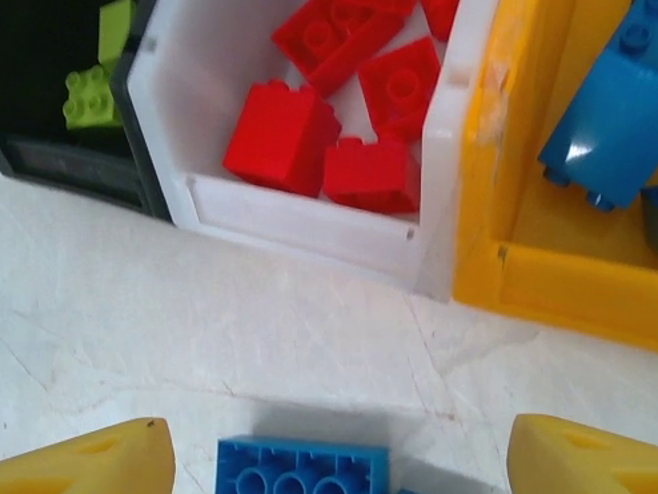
What's the camera's distance to the flat blue brick at <300, 485>?
[A] 1275 mm
[B] 366 mm
[C] 683 mm
[D] 196 mm
D
How far does the point at <446, 490> lie from the point of view of this shot?
[A] 192 mm
[B] 430 mm
[C] 287 mm
[D] 128 mm
A
How much distance separates the camera from the point at <317, 290>?
[A] 493 mm
[B] 228 mm
B
Is the point at <353, 36> or is the point at <590, 368> the farther one from the camera?
[A] the point at <590, 368>
[B] the point at <353, 36>
B
Which is further off, the point at <120, 436> or the point at <629, 5>?
[A] the point at <629, 5>
[B] the point at <120, 436>
A
Is the gap between the camera and the point at <8, 224> smaller than 700 mm?
[A] Yes
[B] No
A
Estimate the distance that separates the point at <590, 368> and the flat blue brick at <300, 485>.
[A] 114 mm
[B] 43 mm
[C] 70 mm
A
What is the true 3D distance from the point at <317, 290> to the point at <629, 5>?
[A] 167 mm
[B] 738 mm
[C] 351 mm
A
